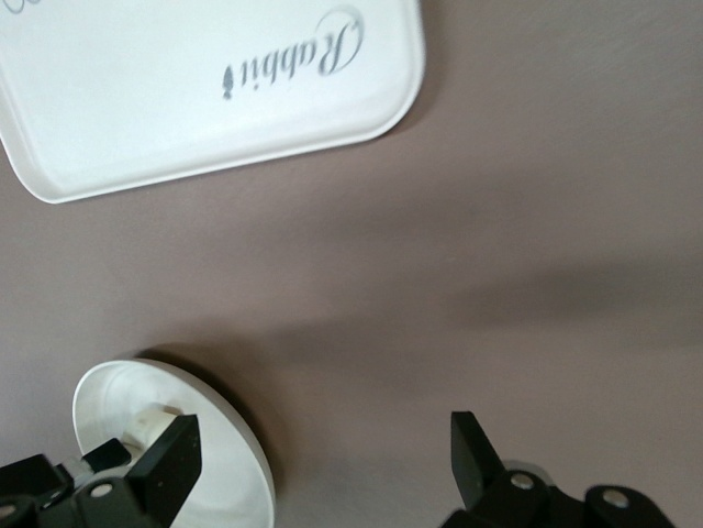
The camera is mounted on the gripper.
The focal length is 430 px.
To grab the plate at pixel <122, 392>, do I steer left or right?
I'd say left.
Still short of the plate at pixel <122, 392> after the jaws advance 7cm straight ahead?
Yes.
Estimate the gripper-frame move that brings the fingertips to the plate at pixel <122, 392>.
Move 16.7cm to the left, 5.7cm down and 15.9cm forward.
